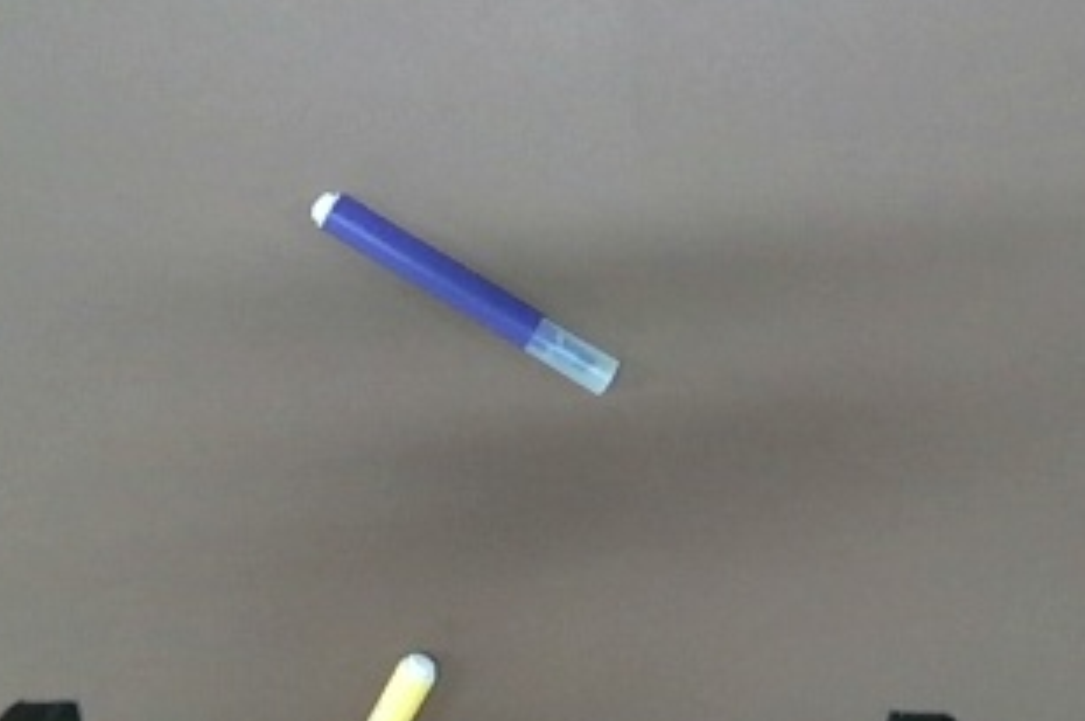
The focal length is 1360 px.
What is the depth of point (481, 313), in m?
0.527
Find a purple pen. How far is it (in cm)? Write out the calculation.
Pixel: (341, 215)
Endpoints: (315, 201), (612, 379)
Size in pixels = √((612 - 315)² + (379 - 201)²) = 346 px
Actual size ≈ 13.5 cm
Depth = focal length · actual size / size in pixels = 1360 · 13.5 / 346 = 53.1 cm
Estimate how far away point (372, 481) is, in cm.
54.6
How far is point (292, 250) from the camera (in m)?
0.531
